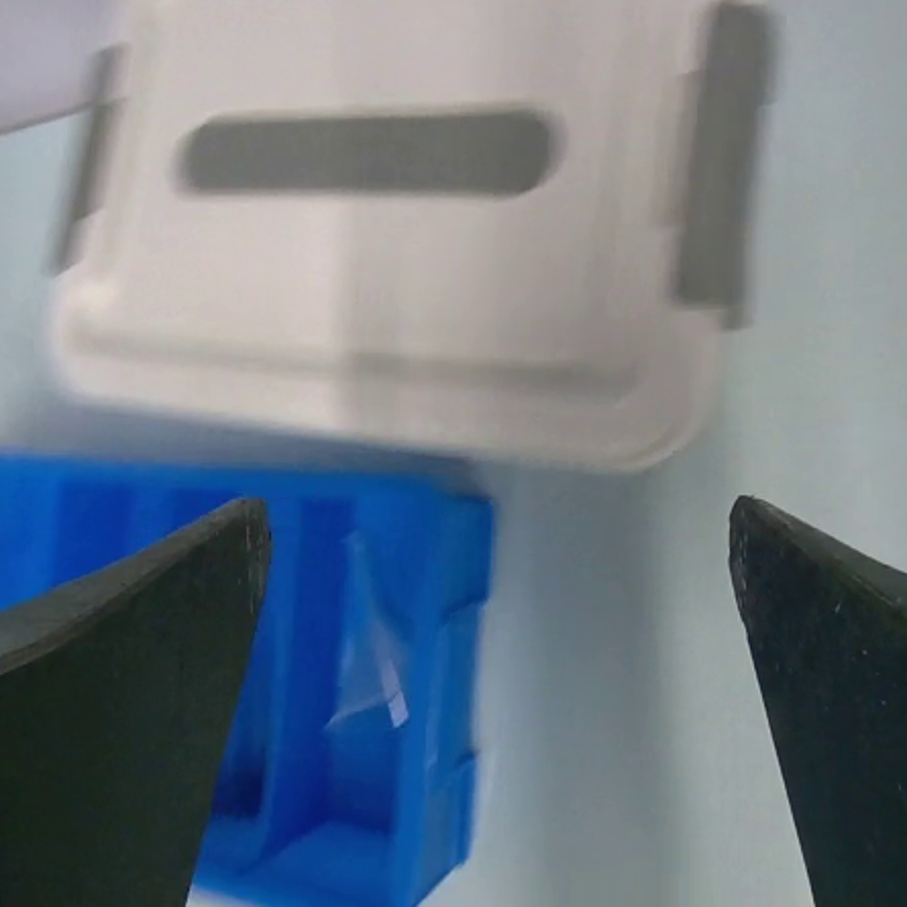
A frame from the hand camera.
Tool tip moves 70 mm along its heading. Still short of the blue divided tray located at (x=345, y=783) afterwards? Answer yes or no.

No.

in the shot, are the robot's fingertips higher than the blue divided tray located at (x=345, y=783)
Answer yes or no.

Yes.

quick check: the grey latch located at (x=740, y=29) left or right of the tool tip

Right.

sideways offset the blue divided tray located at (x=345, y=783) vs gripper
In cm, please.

Left: 8.3 cm.

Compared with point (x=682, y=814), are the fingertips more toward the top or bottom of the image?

Top.

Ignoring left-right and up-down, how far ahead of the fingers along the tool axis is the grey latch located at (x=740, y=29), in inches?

7.0 in.

